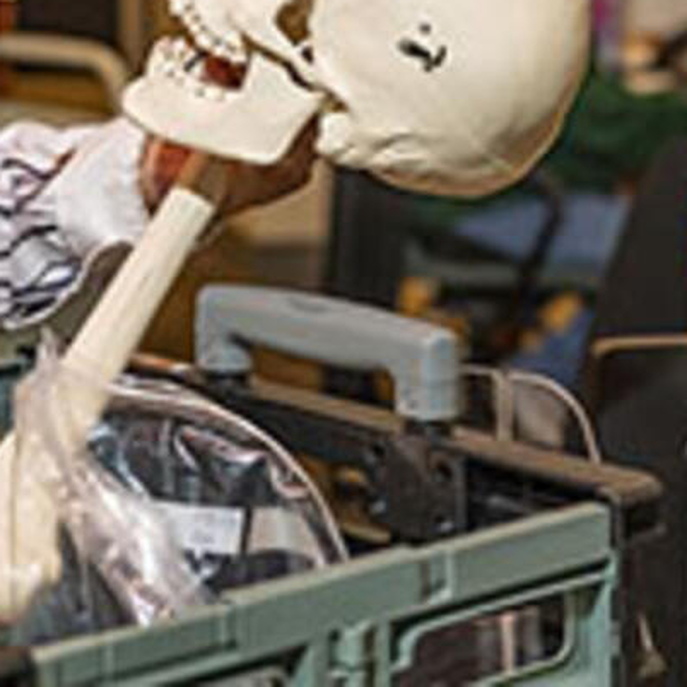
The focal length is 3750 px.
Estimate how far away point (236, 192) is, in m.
1.798
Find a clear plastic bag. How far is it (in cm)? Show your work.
Pixel: (161, 504)
Opposite edges: (17, 446), (342, 546)
Size in pixels = √((342 − 17)² + (546 − 446)²) = 340 px
Actual size ≈ 16.0 cm
Distance from the camera = focal length × actual size ÷ size in pixels = 3750 × 16.0 ÷ 340 = 176.5 cm
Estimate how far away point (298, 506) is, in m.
1.774
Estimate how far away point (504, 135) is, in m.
1.760
